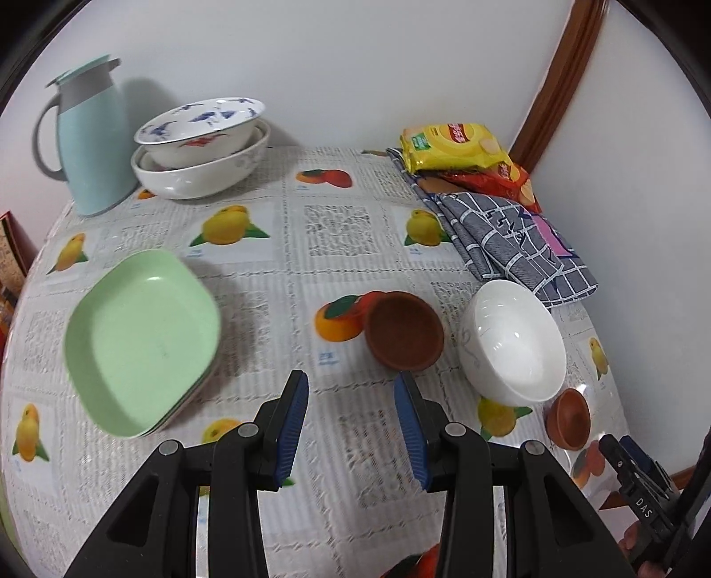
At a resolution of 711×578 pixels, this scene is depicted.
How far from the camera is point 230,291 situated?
0.236 meters

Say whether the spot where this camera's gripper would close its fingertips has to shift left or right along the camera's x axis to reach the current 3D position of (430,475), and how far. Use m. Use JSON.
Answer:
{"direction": "right", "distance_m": 0.023}

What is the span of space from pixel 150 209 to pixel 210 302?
22.9 centimetres

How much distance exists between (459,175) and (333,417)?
42.7 cm

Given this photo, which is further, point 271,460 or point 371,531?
point 371,531

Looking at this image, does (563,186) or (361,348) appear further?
(563,186)

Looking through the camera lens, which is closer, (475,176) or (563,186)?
(475,176)

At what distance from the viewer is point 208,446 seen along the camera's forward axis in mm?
71

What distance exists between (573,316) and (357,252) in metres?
0.350

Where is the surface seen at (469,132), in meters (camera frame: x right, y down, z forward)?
(0.200, -0.298, 0.357)

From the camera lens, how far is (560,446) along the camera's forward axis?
0.198m

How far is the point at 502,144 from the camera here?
50.3cm

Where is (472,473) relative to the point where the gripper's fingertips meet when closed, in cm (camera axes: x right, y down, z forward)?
(3.2, 0.8, -7.4)

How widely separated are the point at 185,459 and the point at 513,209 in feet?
1.509

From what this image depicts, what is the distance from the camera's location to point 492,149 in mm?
344

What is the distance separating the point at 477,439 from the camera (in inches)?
2.74

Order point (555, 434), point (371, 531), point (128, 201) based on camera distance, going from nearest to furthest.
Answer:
point (371, 531), point (555, 434), point (128, 201)

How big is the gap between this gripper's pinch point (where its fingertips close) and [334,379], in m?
0.088

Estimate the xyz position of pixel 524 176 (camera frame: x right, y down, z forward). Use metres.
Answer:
(0.323, -0.247, 0.389)

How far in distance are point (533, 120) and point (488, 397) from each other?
64.5cm

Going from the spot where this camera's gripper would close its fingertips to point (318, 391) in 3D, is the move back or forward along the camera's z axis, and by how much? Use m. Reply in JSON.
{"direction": "forward", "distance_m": 0.076}

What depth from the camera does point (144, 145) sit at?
0.668 feet

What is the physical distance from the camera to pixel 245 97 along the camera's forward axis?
0.319 m

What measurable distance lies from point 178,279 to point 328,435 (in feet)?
0.575

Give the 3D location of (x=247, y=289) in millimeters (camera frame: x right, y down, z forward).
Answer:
(-96, -19, 241)

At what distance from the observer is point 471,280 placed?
30.8 cm

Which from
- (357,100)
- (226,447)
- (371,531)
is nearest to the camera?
(226,447)
